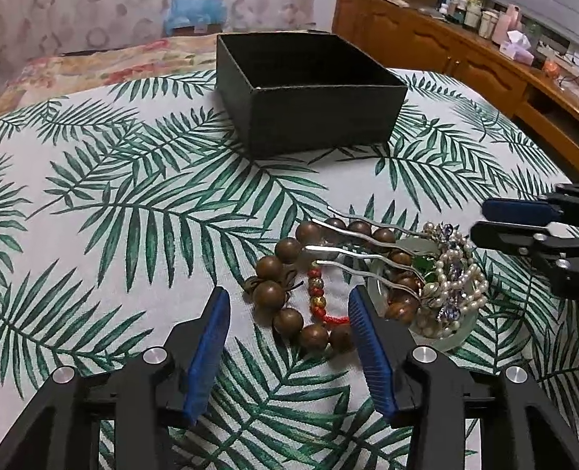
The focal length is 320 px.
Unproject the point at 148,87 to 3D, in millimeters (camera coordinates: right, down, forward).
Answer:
(-146, -150, 284)

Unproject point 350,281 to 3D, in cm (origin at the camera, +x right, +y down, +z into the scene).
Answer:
(3.3, 2.6, 17.2)

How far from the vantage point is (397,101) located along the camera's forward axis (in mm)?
227

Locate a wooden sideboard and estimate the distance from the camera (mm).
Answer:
(473, 53), 1062 mm

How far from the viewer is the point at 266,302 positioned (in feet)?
0.478

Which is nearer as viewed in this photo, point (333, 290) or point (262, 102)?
point (333, 290)

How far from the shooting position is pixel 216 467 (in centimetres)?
10.5

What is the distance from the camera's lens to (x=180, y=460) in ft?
0.341

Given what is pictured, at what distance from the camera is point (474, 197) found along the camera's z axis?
235 millimetres

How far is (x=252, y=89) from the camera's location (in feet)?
0.595

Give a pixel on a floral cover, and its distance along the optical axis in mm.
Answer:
(109, 63), 965 mm

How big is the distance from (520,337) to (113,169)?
29.9cm

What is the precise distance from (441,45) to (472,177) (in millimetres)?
1392

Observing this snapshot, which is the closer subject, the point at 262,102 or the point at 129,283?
the point at 129,283

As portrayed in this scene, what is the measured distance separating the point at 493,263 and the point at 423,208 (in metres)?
0.066

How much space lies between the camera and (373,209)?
0.209 m

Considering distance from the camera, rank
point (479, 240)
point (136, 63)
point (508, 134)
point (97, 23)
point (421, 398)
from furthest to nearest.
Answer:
point (97, 23)
point (136, 63)
point (508, 134)
point (479, 240)
point (421, 398)

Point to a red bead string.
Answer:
[317,292]

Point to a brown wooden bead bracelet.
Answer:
[286,318]

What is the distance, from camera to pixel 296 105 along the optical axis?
0.200m

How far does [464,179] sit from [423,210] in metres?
0.072

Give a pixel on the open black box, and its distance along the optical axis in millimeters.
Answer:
(307, 94), 195 millimeters
